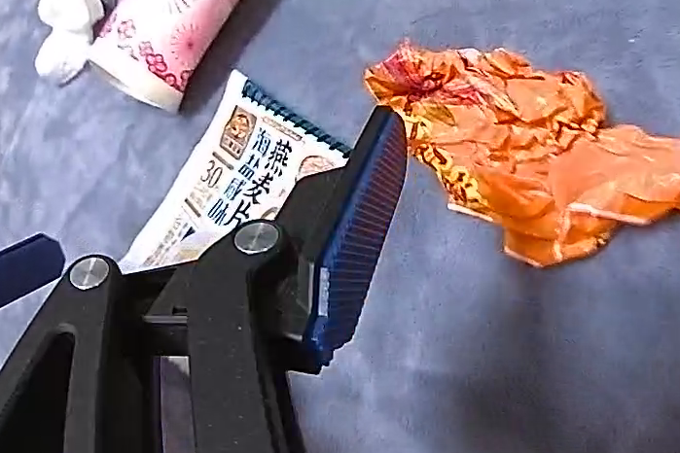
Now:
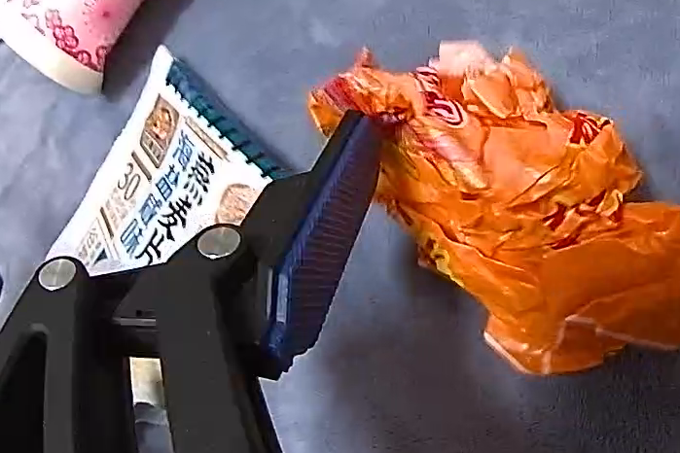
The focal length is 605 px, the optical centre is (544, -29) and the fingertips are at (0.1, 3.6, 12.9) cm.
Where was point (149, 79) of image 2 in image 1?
[225, 96]
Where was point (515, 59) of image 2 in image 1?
[512, 52]
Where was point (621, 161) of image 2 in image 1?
[593, 98]
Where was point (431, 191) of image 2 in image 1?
[463, 130]
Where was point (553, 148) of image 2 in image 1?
[548, 90]
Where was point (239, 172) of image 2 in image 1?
[313, 148]
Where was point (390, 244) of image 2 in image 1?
[426, 193]
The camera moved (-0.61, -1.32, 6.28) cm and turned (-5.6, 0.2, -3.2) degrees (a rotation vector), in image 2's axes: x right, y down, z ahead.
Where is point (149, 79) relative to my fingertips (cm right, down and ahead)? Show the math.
In image 1: (225, 96)
Lens distortion: too large to triangulate
Depth ~ 17.4 cm
Right of the camera ~ -13.6 cm
Down from the camera ~ 3.7 cm
From the fingertips = (right, down, depth) - fingertips = (-13.6, 3.7, 17.4) - (0.1, 3.6, 12.9) = (-13.7, 0.1, 4.5) cm
If I closed now, would that point be between the fingertips? no
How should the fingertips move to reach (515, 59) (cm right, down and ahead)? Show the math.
In image 1: (512, 52)
Lens distortion: small
Corrected for the turn = (512, 52) rotated by (5.6, -0.2, 3.2) degrees = (507, -10)
Parallax in y = -10 - 59 = -69 px
Pixels from centre = -10 - (-29) = 19 px
Depth = (focal length * move down - pixels from centre * move ahead) / parallax = (605 * (-1.32) - 19 * 6.28) / (-69) = (-798.6 - 119.32) / (-69) = -917.92 / (-69) = 13.3 cm
Right of the camera = (x - centre x) * depth / focal length = (515 - 544) * 13.3 / 605 = -0.6 cm
Down from the camera = (y - centre y) * depth / focal length = (59 - (-29)) * 13.3 / 605 = 1.9 cm
From the fingertips = (right, down, depth) - fingertips = (-0.6, 1.9, 13.3) - (0.1, 3.6, 12.9) = (-0.7, -1.7, 0.4) cm
If I closed now, would that point be between the fingertips? maybe
